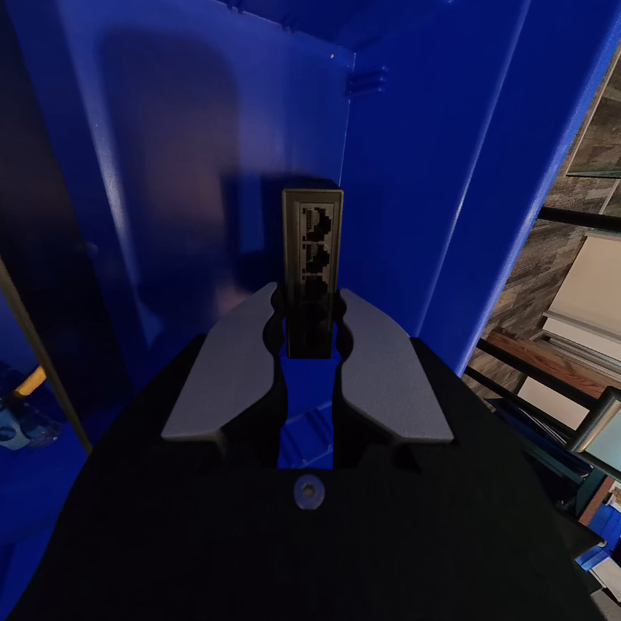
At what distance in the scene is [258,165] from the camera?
131mm

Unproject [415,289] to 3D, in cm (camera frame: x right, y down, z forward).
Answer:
(5.4, -1.1, 13.4)

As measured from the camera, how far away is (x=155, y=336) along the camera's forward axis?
0.141 meters

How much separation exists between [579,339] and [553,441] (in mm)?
1771

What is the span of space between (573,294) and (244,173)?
409.4cm

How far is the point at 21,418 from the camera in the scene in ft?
0.360

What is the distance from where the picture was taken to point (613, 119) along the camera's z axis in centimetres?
187.6

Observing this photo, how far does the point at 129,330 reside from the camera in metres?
0.132

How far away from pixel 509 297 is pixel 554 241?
631mm

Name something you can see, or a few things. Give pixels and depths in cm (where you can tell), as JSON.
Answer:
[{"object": "orange cord", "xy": [28, 379]}, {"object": "blue cord", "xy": [13, 433]}, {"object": "black switch", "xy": [312, 242], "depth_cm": 11.6}]

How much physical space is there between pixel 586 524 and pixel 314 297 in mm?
2047

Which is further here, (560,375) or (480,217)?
(560,375)

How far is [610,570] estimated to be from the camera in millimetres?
1213

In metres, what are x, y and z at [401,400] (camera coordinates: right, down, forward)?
(0.025, 0.024, 0.070)

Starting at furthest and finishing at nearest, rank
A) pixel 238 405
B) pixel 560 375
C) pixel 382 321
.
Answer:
pixel 560 375, pixel 382 321, pixel 238 405

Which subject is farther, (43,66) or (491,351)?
(491,351)

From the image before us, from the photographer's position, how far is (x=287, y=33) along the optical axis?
0.114 m

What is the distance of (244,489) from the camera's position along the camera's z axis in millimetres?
49
